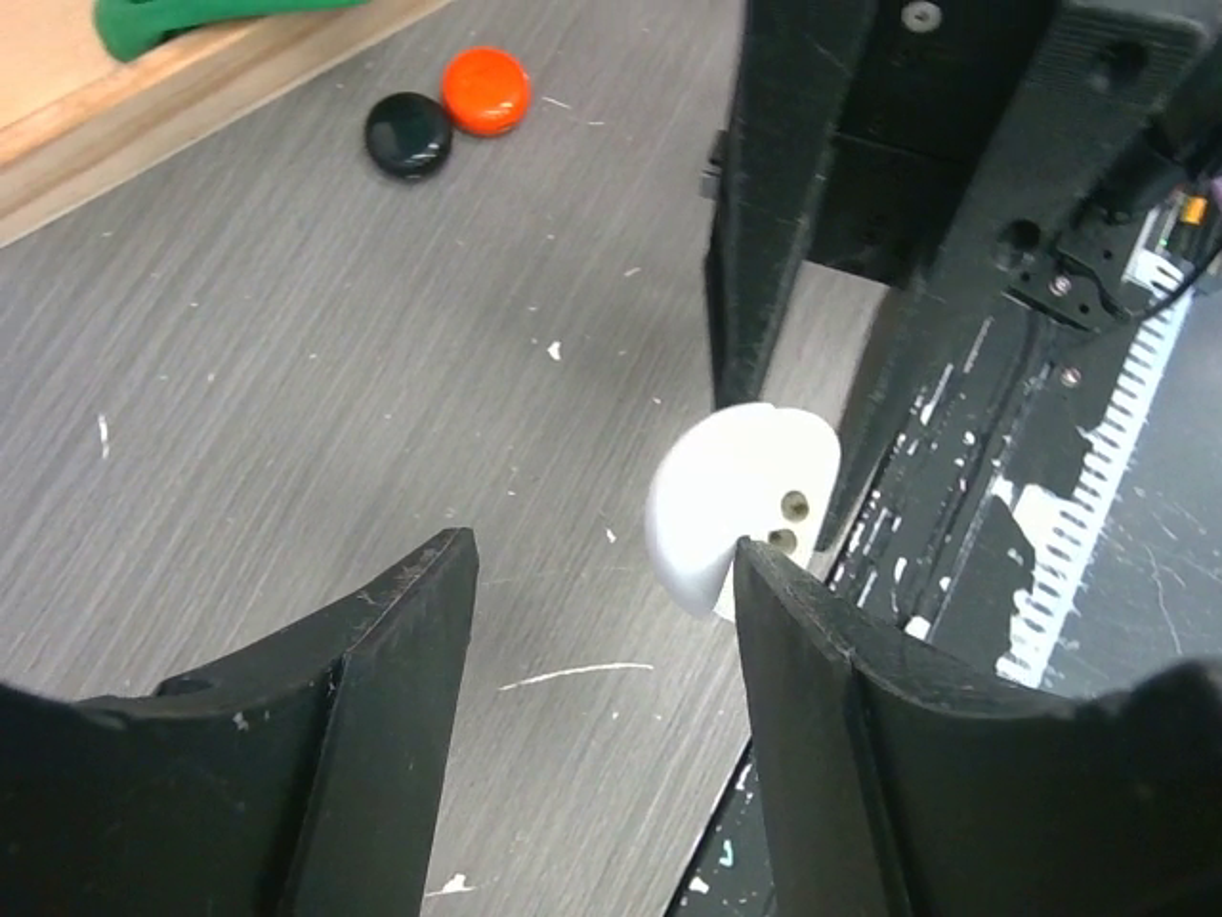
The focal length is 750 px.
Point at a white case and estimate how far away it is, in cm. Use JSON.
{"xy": [736, 507], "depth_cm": 15.3}
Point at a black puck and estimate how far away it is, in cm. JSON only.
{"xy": [409, 134], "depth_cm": 41.0}
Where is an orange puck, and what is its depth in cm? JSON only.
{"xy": [485, 88], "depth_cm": 41.7}
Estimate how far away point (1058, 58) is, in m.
0.118
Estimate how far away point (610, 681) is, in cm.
39.0
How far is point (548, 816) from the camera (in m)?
0.376
